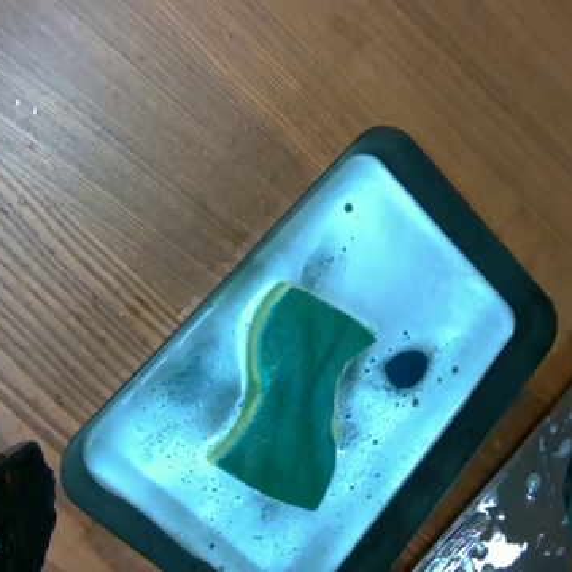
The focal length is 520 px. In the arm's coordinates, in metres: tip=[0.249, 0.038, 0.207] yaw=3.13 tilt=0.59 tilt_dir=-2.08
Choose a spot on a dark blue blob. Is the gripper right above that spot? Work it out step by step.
Dark blue blob: pixel (405, 369)
Spot straight below the gripper: (195, 362)
Offset right in the picture: about 0.136 m
Offset up in the picture: about -0.007 m
Picture right, in the arm's axes = (cos(yaw), sin(yaw)) = (cos(3.13), sin(3.13)) = (-1.000, 0.012)
Picture up, in the arm's axes = (-sin(yaw), cos(yaw)) = (-0.012, -1.000)
Move = offset right * picture right + offset up * picture up = 0.136 * (-1.000, 0.012) + (-0.007) * (-0.012, -1.000) = (-0.136, 0.009) m
Goal = tip + move = (0.249, 0.038) + (-0.136, 0.009) = (0.113, 0.047) m
Length of the move = sqrt((-0.136)^2 + 0.009^2) = 0.136 m
Lined up (within 0.02 m)? 0.136 >= 0.02, so no
